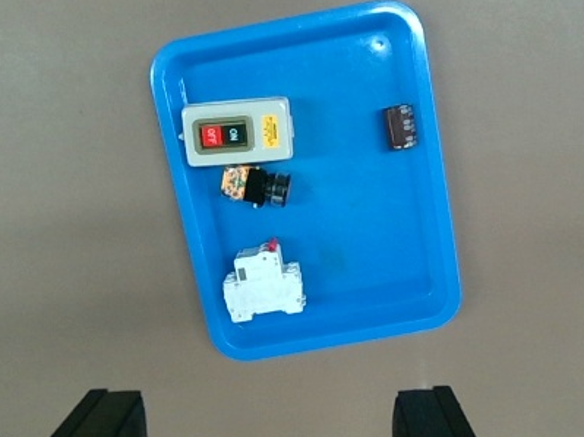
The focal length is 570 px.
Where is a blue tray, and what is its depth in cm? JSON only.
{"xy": [365, 219], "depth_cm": 59.4}
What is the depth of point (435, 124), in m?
0.55
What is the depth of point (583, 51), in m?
0.56
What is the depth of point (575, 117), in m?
0.57
